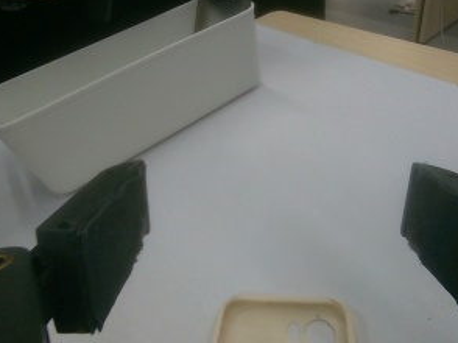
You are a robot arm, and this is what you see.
<question>Determine the length of the white bin @ (88,109). (in inches)</question>
<answer>Approximately 10.2 inches</answer>
<question>Identify the one closer to the camera: the white bin @ (88,109) or the beige case @ (259,318).</question>
<answer>The beige case</answer>
